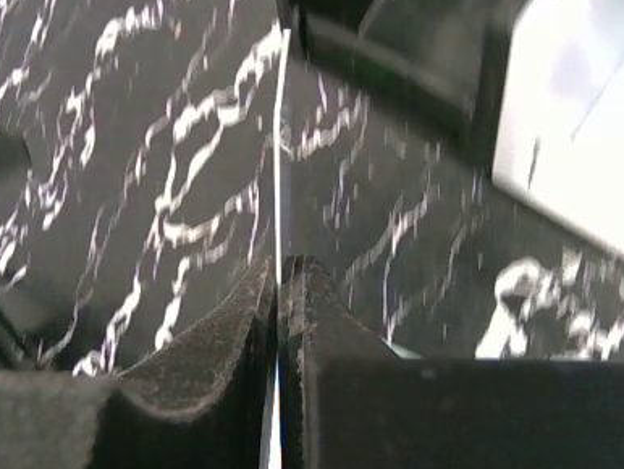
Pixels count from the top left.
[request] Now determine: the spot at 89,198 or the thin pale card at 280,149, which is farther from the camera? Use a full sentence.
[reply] Given the spot at 89,198 and the thin pale card at 280,149, the farther one from the lens is the spot at 89,198.
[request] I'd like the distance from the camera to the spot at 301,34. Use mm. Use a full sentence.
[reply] The spot at 301,34 has a depth from the camera of 279 mm.
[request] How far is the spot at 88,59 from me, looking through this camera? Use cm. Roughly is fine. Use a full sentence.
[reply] Seen from the camera, the spot at 88,59 lies at a depth of 44 cm.
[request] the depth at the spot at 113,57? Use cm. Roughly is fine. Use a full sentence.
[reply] The distance between the lens and the spot at 113,57 is 42 cm.
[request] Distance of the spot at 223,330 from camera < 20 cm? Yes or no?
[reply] yes
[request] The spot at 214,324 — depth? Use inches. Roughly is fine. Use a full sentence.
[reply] The camera is separated from the spot at 214,324 by 4 in.
